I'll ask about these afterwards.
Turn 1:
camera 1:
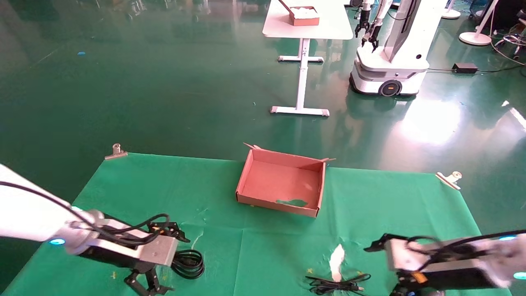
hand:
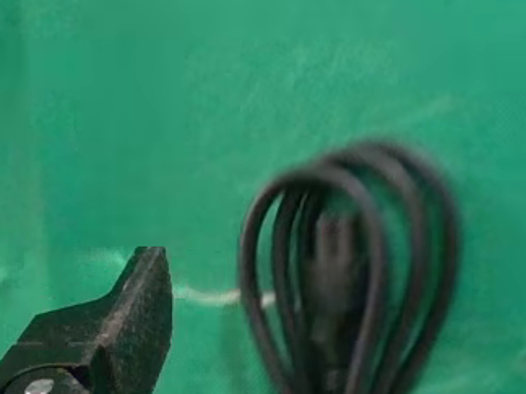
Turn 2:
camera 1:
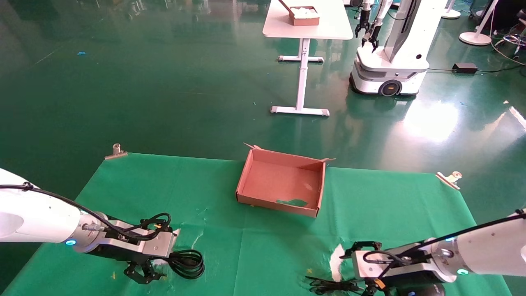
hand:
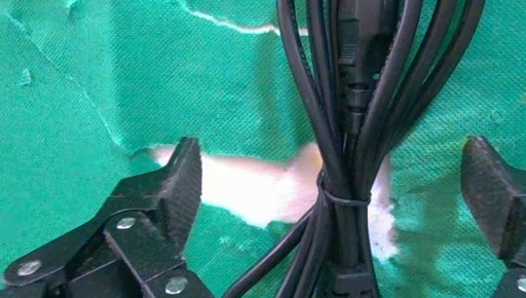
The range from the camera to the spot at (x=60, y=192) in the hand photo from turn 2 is 22.2cm.
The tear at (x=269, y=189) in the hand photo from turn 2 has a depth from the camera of 19.1cm.
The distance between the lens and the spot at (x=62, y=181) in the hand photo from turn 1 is 28.3cm.
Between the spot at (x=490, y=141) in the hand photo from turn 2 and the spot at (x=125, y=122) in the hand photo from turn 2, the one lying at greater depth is the spot at (x=125, y=122) in the hand photo from turn 2.
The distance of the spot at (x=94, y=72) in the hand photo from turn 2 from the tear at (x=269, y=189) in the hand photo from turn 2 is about 9.2cm.
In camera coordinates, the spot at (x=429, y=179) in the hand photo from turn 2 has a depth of 17.0cm.
